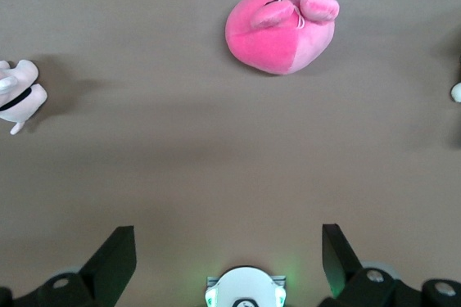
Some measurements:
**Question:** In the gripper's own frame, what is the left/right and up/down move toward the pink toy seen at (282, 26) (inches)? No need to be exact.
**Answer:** 2 inches to the right; 6 inches up

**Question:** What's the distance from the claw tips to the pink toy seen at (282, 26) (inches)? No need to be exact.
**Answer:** roughly 15 inches

